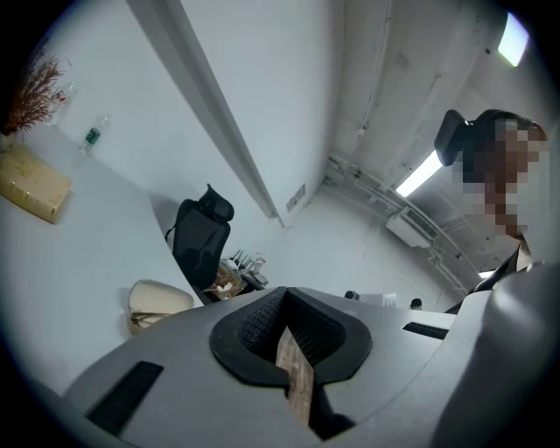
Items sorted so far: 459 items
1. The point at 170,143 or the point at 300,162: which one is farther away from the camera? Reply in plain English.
I think the point at 300,162.
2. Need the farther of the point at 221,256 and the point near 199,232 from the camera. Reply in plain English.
The point at 221,256 is further.
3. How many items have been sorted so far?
459 items
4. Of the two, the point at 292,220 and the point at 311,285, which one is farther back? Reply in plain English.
The farther one is the point at 292,220.
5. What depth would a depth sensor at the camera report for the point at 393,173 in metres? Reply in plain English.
Its depth is about 1.84 meters.
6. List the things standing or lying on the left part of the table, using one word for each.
Plant, bottle, box, case
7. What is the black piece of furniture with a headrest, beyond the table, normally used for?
Sitting on
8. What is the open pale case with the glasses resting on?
It is on the white table.
